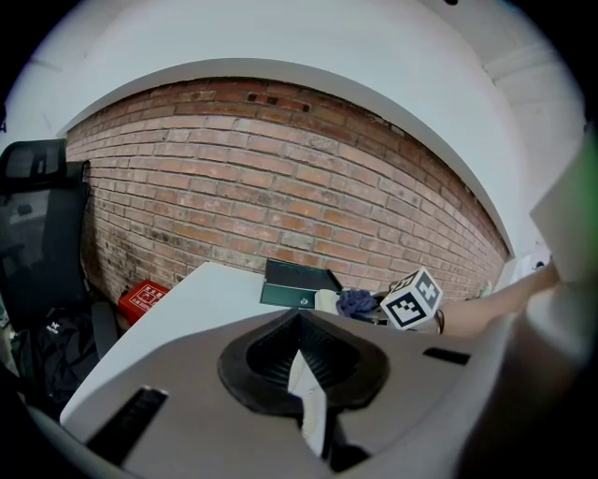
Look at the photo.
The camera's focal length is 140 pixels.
depth from camera for the spot at (405, 194)
Report lengths in mm. Leave out the unit.
Answer: 485
How far does the camera sit from the spot at (213, 137)? Report lengths in mm. Leave out the unit.
Answer: 390
Estimate the camera's range to the spot at (329, 114). Report lengths in mm. Leave out the unit.
Answer: 395
Is the spot at (339, 248) nearer than 900 millimeters to the camera or not? (yes/no)
Answer: yes
